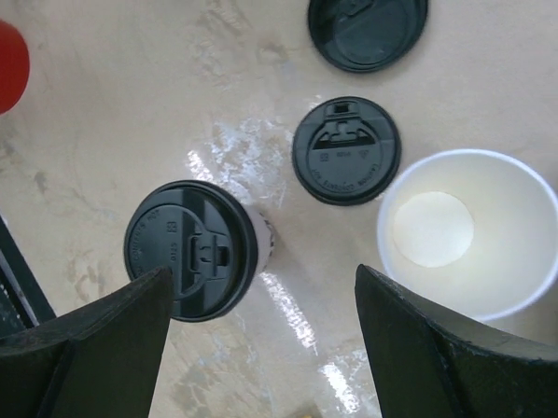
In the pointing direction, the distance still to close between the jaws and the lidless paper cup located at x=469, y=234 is 9.4 cm.
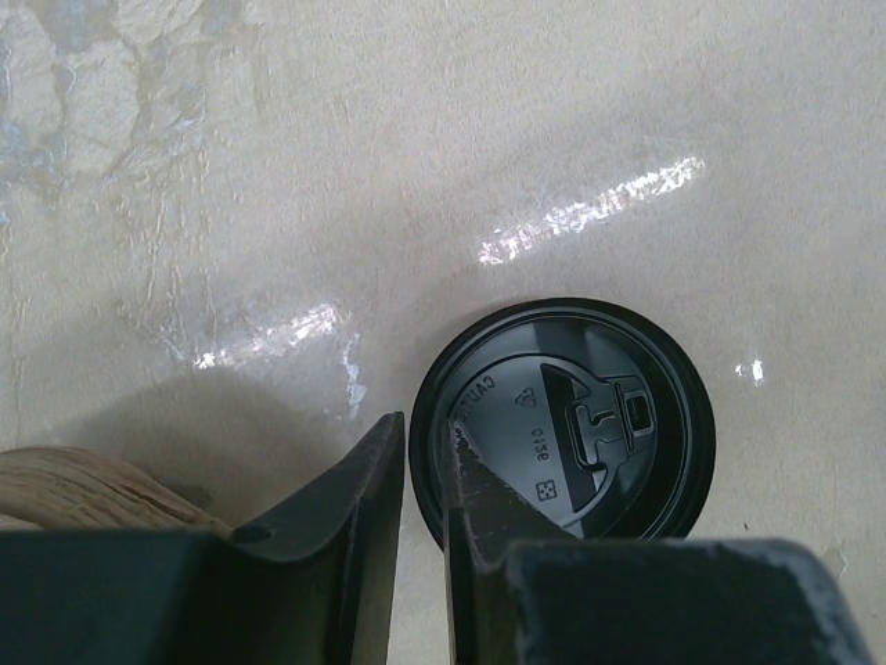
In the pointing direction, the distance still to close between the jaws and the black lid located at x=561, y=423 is 1.4 cm.
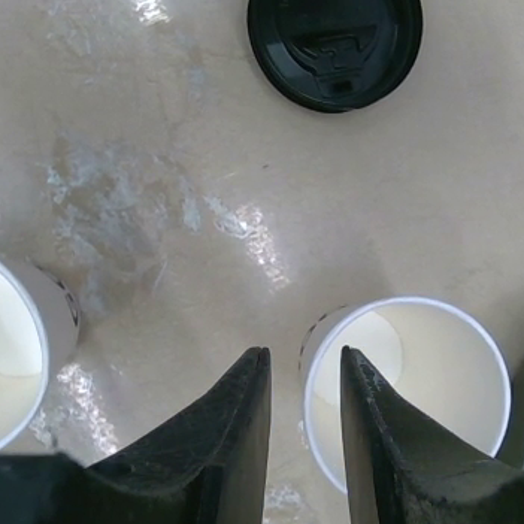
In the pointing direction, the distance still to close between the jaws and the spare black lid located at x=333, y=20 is 23.8 cm.
